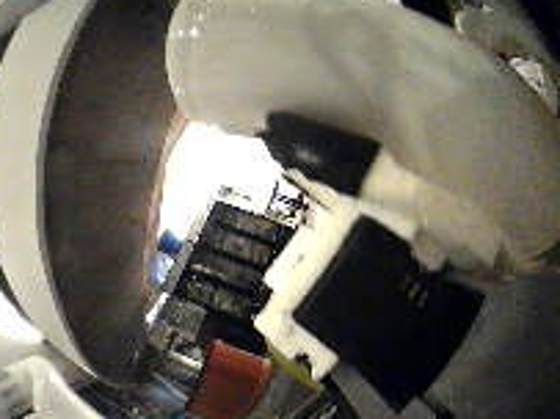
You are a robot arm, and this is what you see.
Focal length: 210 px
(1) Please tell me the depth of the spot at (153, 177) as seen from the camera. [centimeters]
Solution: 231.0 cm
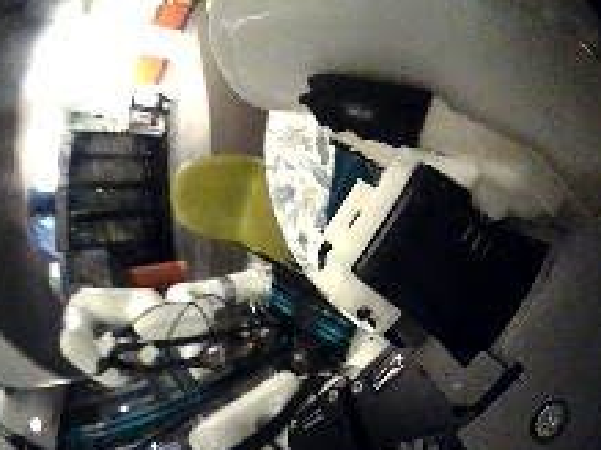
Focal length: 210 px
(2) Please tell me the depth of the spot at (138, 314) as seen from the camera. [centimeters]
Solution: 37.2 cm
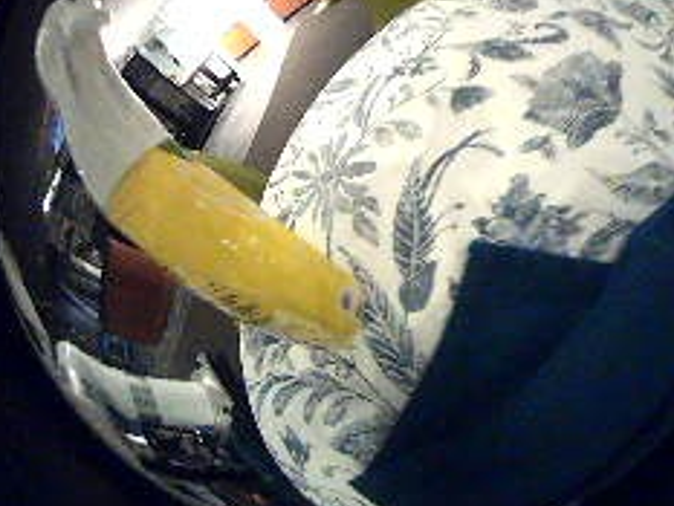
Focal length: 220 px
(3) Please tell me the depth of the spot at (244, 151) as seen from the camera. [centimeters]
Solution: 201.0 cm
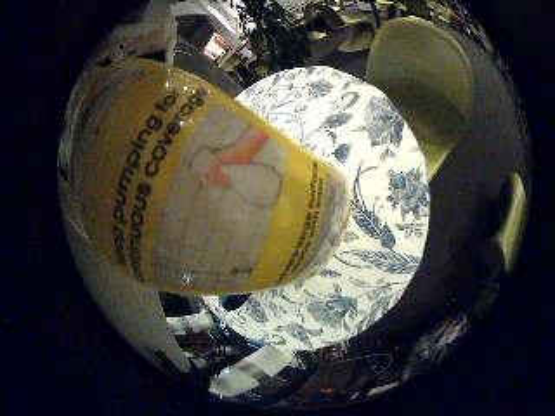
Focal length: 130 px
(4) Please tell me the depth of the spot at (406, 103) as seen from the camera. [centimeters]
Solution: 40.9 cm
